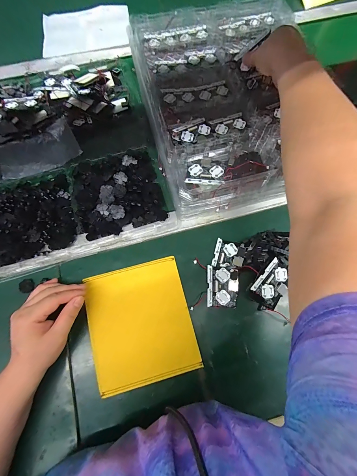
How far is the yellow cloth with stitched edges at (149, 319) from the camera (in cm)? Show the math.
Edges: (122, 268), (152, 383)
True size: about 18.2 cm
Size in the image = sqrt((152 - 122)^2 + (383 - 268)^2) = 119 px
Focal length: about 220 px
Distance from the camera = focal length * true size / size in the image = 220 * 18.2 / 119 = 33.6 cm
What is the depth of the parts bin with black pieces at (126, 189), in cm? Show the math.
Edges: (76, 211), (160, 185)
True size: about 15.5 cm
Size in the image = sqrt((160 - 76)^2 + (211 - 185)^2) = 88 px
Distance from the camera = focal length * true size / size in the image = 220 * 15.5 / 88 = 38.8 cm
